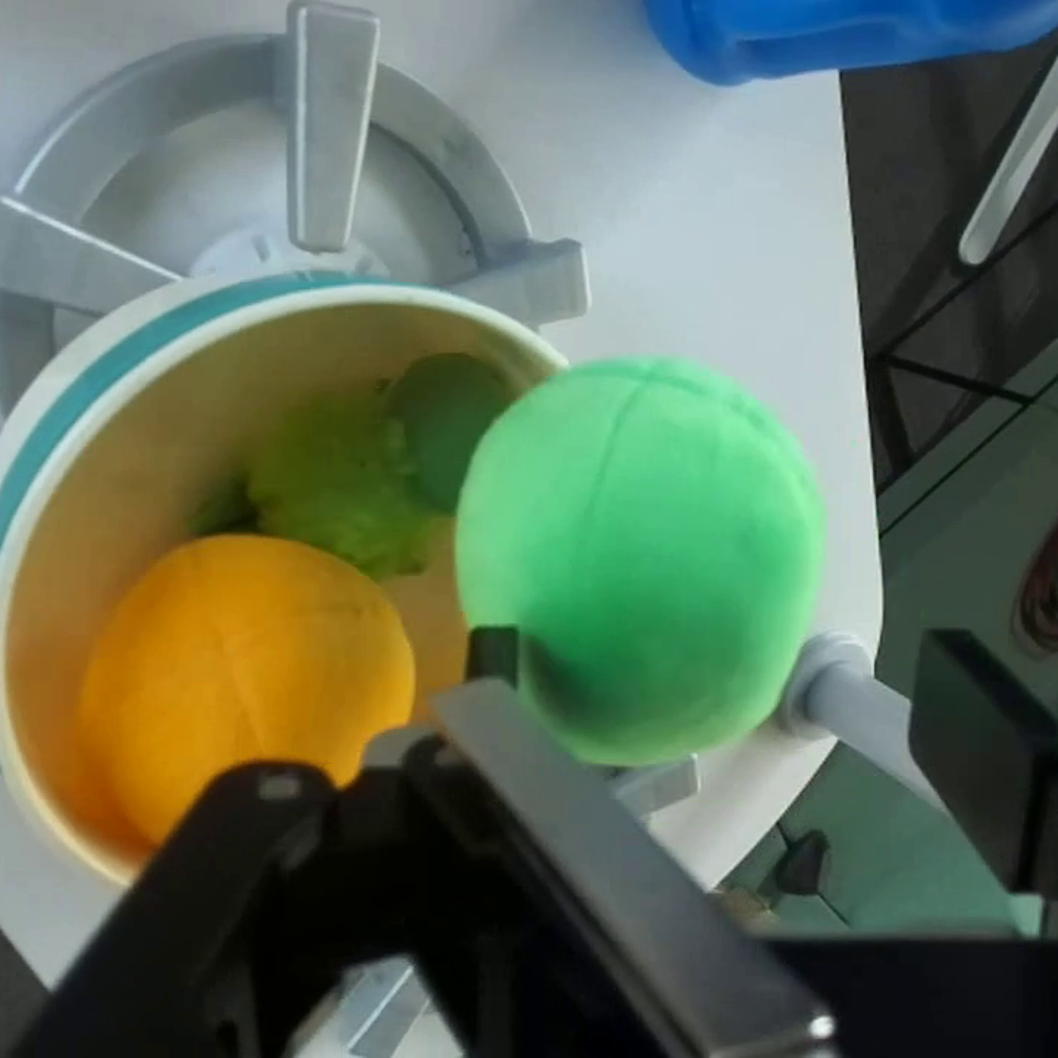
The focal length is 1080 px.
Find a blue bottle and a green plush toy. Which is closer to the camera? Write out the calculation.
Blue bottle: at (733, 41), depth ≈ 23.3 cm
Green plush toy: at (642, 504), depth ≈ 15.4 cm
Comparison: 15.4 < 23.3
Closer to the camera: green plush toy
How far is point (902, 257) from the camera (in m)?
1.957
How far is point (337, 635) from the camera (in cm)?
20.0
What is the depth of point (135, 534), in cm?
20.0
